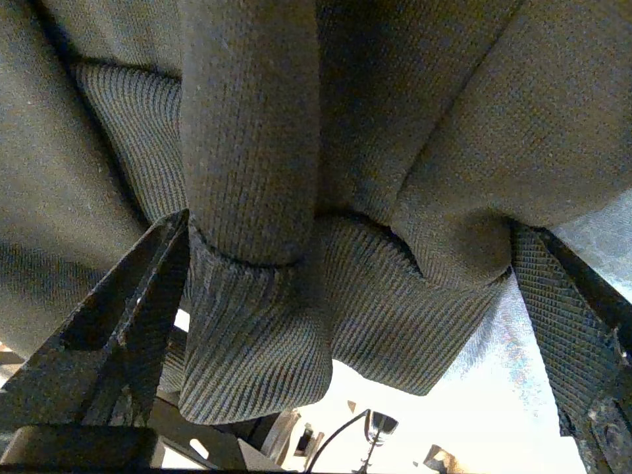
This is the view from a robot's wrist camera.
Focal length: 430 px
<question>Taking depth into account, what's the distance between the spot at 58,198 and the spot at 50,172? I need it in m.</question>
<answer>The distance is about 0.010 meters.</answer>
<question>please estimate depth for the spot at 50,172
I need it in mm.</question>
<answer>It's roughly 143 millimeters from the lens.</answer>
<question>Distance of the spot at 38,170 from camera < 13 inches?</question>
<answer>yes</answer>
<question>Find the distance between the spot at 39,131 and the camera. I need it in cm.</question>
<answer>Roughly 13.5 centimeters from the viewpoint.</answer>
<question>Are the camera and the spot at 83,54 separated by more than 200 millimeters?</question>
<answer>no</answer>
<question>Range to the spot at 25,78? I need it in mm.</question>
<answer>Looks like 126 millimeters.</answer>
